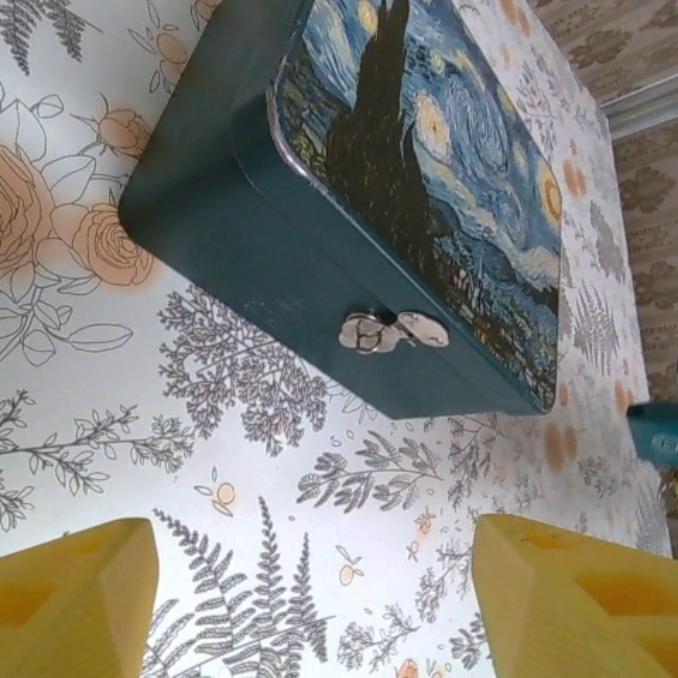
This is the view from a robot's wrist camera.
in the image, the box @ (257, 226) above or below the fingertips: above
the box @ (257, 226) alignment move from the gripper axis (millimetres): 14 to the left, 32 up
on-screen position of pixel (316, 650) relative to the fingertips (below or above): below
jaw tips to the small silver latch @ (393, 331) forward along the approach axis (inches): 4.1
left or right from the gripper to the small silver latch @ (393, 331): right
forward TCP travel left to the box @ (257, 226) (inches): 3.3
